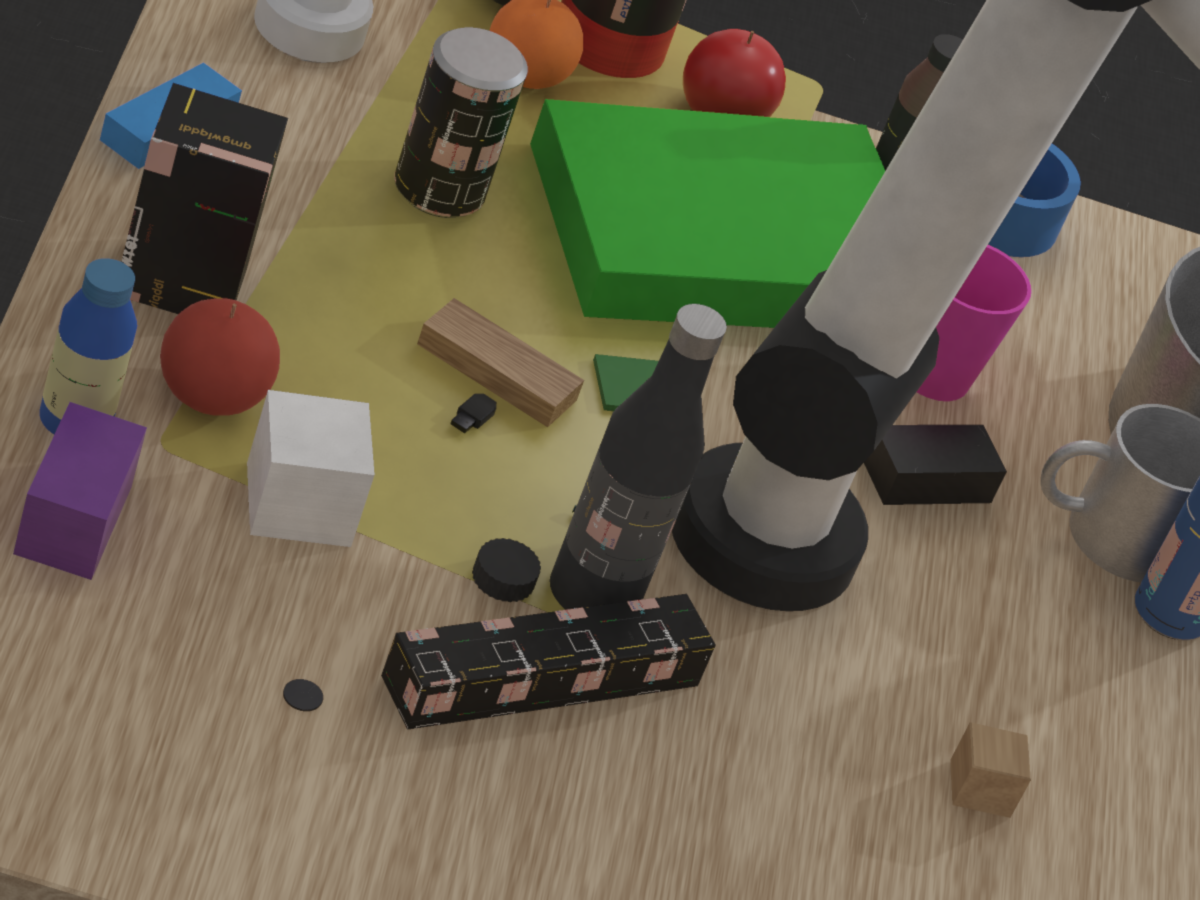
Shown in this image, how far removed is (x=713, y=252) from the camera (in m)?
2.39

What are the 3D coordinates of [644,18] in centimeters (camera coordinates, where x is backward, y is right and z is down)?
(-255.1, 3.3, -31.7)

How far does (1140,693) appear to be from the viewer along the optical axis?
2.25 m

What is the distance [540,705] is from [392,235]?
1.413 ft

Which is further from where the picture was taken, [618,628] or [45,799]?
[618,628]

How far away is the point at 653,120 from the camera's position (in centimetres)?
248.6

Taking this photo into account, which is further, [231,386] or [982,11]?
[231,386]

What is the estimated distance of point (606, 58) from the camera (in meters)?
2.57

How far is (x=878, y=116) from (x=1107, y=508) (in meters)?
1.78

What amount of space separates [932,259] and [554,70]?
1.804ft

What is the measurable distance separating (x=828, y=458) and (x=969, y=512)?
240 millimetres

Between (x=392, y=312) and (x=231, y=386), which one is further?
(x=392, y=312)

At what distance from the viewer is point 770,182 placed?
247.1 cm

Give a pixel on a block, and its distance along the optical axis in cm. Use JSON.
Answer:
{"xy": [79, 491], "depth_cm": 204.9}

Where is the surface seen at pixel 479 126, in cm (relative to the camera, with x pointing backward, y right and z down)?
(-235.2, -8.2, -21.9)

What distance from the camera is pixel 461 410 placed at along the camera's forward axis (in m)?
2.26

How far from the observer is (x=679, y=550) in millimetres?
2226

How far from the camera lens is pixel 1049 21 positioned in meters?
1.92

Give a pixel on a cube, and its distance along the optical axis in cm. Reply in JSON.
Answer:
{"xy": [310, 468], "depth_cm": 210.1}
